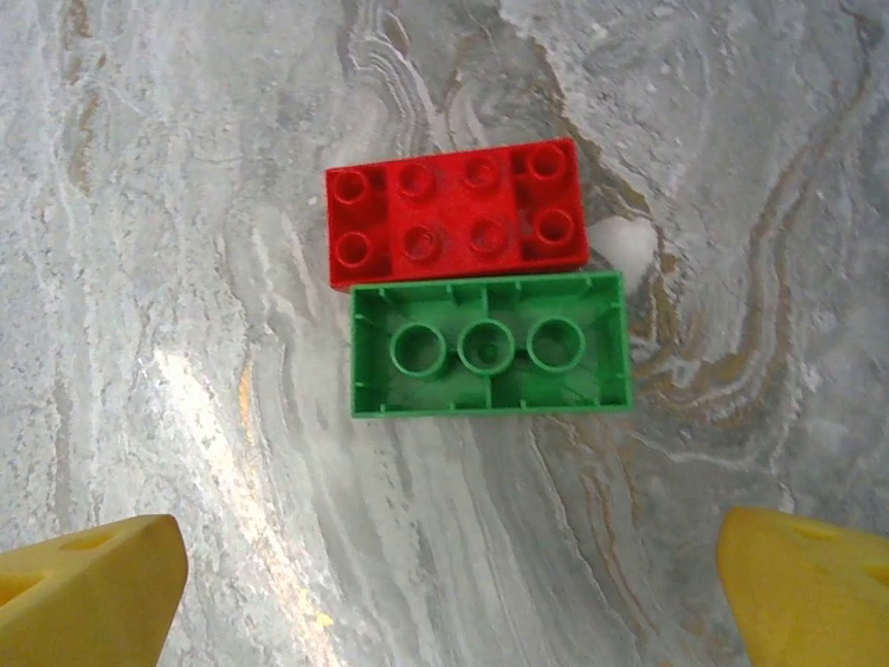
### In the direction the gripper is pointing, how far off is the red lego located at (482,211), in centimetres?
6.4 centimetres

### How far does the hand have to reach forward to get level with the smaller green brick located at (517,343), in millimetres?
51 millimetres

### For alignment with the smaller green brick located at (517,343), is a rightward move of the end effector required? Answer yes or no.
yes

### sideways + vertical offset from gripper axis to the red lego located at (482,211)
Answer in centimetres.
right 0.8 centimetres, then up 4.2 centimetres

